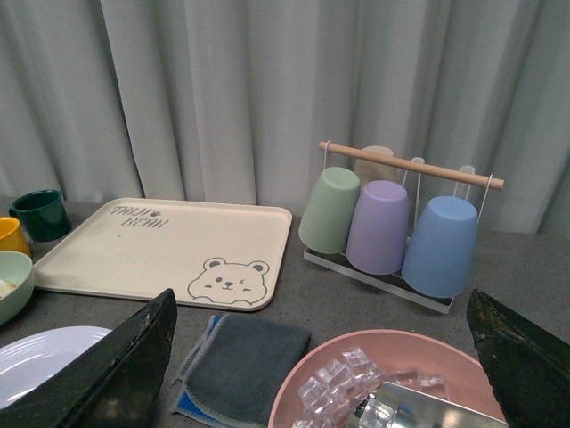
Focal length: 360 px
Prompt: If the camera pans right, does the plate at (x=30, y=360) leave the frame earlier or later than whatever is at the centre right now?
Response: earlier

Prompt: If this photo were placed immediately to the left of another photo, would the pink bowl at (x=394, y=349) be closer to the join than to this photo's outer edge?
Response: yes

